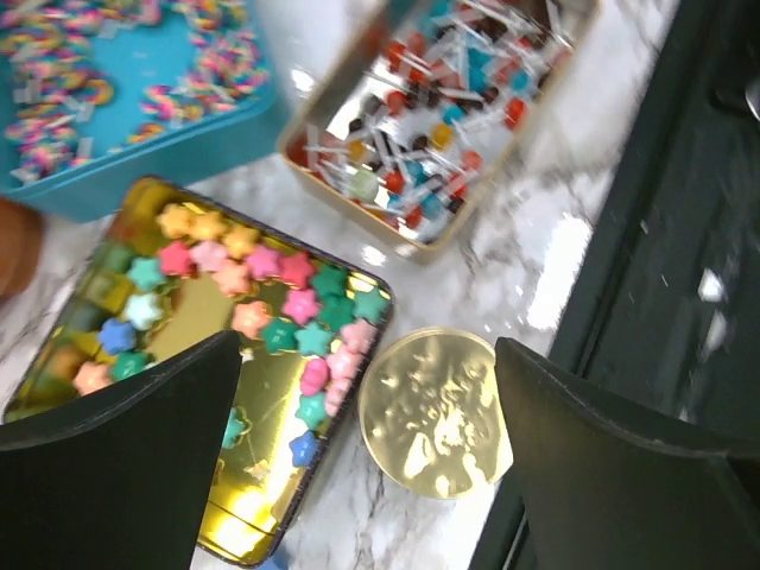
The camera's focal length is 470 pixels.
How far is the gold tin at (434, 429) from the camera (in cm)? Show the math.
Physical span ≈ 8.2 cm
Opposite edges: (417, 331), (446, 498)
Span in the image = sqrt((446 - 417)^2 + (498 - 331)^2) = 169 px
Distance from the camera = focal length * physical span / span in the image = 470 * 8.2 / 169 = 22.8 cm
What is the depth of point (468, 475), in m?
0.225
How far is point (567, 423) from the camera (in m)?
0.088
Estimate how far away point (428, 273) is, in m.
0.308
